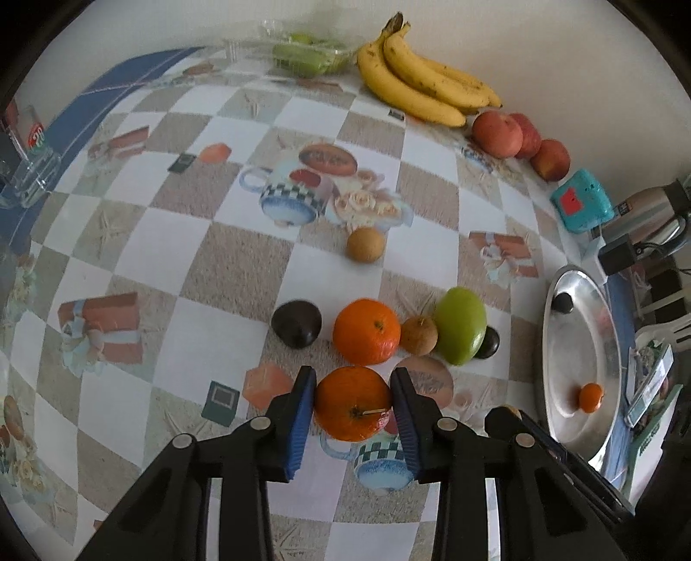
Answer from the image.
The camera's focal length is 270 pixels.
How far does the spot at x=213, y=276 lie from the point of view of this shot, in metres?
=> 0.162 m.
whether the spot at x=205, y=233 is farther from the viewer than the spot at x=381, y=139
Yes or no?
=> No.
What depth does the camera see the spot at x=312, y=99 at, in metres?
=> 0.236 m.
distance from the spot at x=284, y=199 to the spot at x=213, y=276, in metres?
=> 0.081 m.
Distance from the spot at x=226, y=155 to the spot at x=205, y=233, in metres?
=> 0.084 m.
